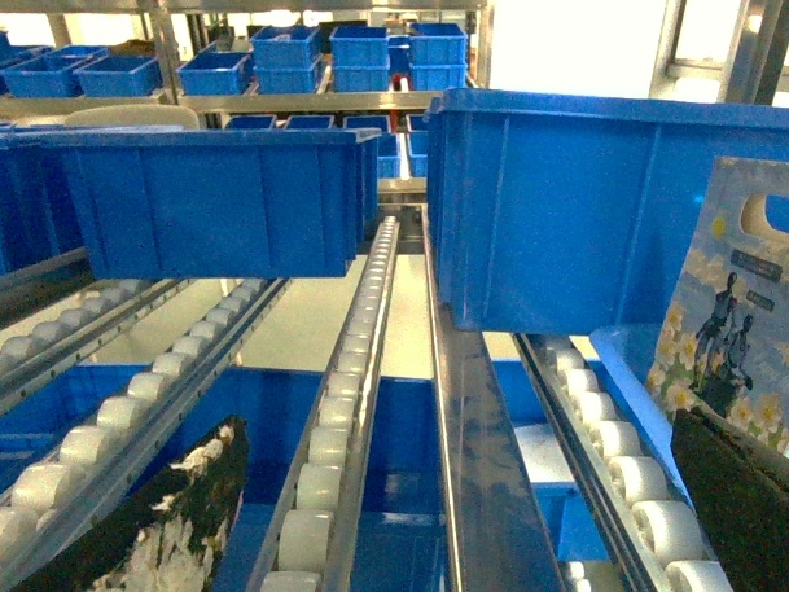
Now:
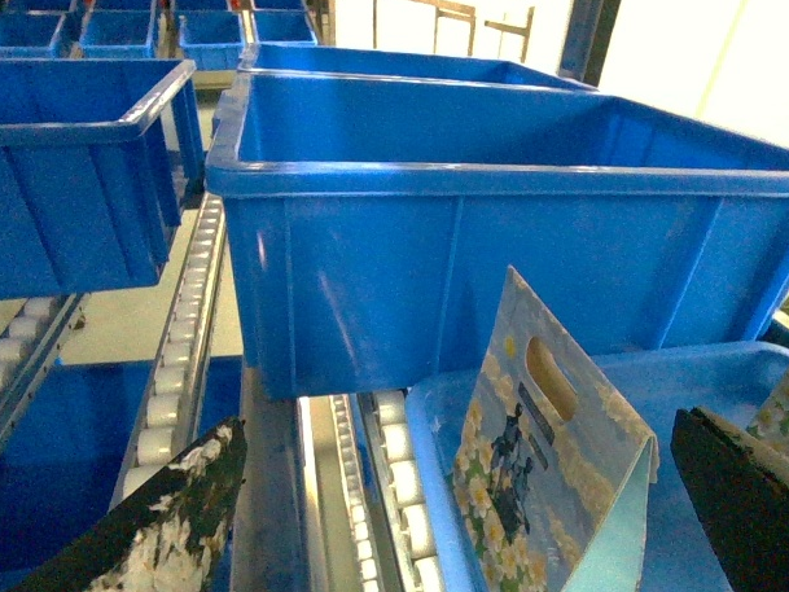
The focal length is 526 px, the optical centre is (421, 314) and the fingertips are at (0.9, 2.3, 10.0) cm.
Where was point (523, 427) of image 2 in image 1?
[738, 291]
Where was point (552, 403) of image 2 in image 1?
[777, 241]
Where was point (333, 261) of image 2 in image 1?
[535, 193]
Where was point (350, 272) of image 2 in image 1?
[548, 207]
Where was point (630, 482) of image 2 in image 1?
out of view
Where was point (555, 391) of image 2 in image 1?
[778, 230]
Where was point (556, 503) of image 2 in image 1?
out of view
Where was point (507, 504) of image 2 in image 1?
[718, 383]
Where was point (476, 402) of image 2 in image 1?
[675, 305]
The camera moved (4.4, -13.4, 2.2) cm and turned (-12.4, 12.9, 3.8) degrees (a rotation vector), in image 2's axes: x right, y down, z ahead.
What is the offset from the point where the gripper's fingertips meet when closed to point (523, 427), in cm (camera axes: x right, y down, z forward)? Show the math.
In image 1: (738, 291)
Lens distortion: small
Corrected for the turn = (738, 291) rotated by (12.4, -12.9, -3.8) degrees = (596, 166)
Parallax in y = 166 − 427 = -261 px
Pixels from centre = 166 − 314 = -148 px
Depth = (focal length × move down − pixels from centre × move ahead) / parallax = (526 × (-13.4) − (-148) × 2.2) / (-261) = (-7048.4 − (-325.6)) / (-261) = -6722.8 / (-261) = 25.8 cm
Right of the camera = (x − centre x) × depth / focal length = (523 − 421) × 25.8 / 526 = 5.0 cm
Down from the camera = (y − centre y) × depth / focal length = (427 − 314) × 25.8 / 526 = 5.5 cm
Offset = (right, down, depth) − fingertips = (5.0, 5.5, 25.8) − (0.9, 2.3, 10.0) = (4.1, 3.2, 15.8) cm
Between the fingers? no
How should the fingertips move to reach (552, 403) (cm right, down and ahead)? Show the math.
In image 1: (777, 241)
Lens distortion: small
Corrected for the turn = (777, 241) rotated by (12.4, -12.9, -3.8) degrees = (630, 116)
Parallax in y = 116 − 403 = -287 px
Pixels from centre = 116 − 314 = -198 px
Depth = (focal length × move down − pixels from centre × move ahead) / parallax = (526 × (-13.4) − (-198) × 2.2) / (-287) = (-7048.4 − (-435.6)) / (-287) = -6612.8 / (-287) = 23.0 cm
Right of the camera = (x − centre x) × depth / focal length = (552 − 421) × 23.0 / 526 = 5.7 cm
Down from the camera = (y − centre y) × depth / focal length = (403 − 314) × 23.0 / 526 = 3.9 cm
Offset = (right, down, depth) − fingertips = (5.7, 3.9, 23.0) − (0.9, 2.3, 10.0) = (4.8, 1.6, 13.0) cm
Between the fingers? no
